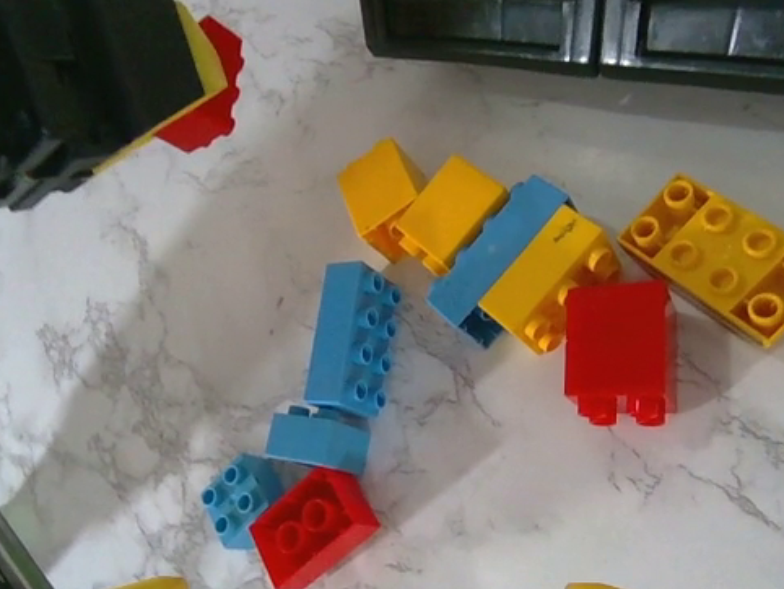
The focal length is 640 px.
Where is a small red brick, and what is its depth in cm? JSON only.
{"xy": [313, 529], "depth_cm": 26.3}
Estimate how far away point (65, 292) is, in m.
0.454
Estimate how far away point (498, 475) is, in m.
0.251
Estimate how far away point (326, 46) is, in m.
0.375
